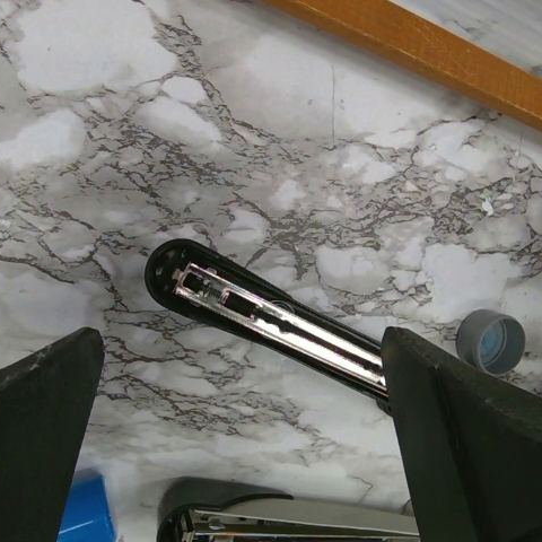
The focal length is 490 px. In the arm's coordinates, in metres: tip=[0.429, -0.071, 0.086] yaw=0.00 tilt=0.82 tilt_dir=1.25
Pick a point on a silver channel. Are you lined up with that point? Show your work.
Silver channel: pixel (353, 361)
Spot straight below the gripper: (206, 310)
Offset right in the picture ≈ 0.066 m
Offset up in the picture ≈ -0.026 m
Picture right, in the arm's axes = (cos(yaw), sin(yaw)) = (cos(0.00), sin(0.00)) = (1.000, 0.000)
Picture up, in the arm's axes = (-sin(yaw), cos(yaw)) = (0.000, 1.000)
Move = offset right · picture right + offset up · picture up = 0.066 · (1.000, 0.000) + (-0.026) · (0.000, 1.000) = (0.066, -0.026) m
Goal = tip + move = (0.429, -0.071) + (0.066, -0.026) = (0.495, -0.097) m
Length of the move = √(0.066² + (-0.026)²) = 0.071 m
Lined up (within 0.02 m)? 0.071 ≥ 0.02, so no
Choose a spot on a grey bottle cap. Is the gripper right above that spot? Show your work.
Grey bottle cap: pixel (490, 335)
Spot straight below the gripper: (206, 310)
Offset right in the picture ≈ 0.151 m
Offset up in the picture ≈ -0.023 m
Picture right, in the arm's axes = (cos(yaw), sin(yaw)) = (cos(0.00), sin(0.00)) = (1.000, 0.000)
Picture up, in the arm's axes = (-sin(yaw), cos(yaw)) = (0.000, 1.000)
Move = offset right · picture right + offset up · picture up = 0.151 · (1.000, 0.000) + (-0.023) · (0.000, 1.000) = (0.151, -0.023) m
Goal = tip + move = (0.429, -0.071) + (0.151, -0.023) = (0.580, -0.094) m
Length of the move = √(0.151² + (-0.023)²) = 0.153 m
Lined up (within 0.02 m)? 0.153 ≥ 0.02, so no
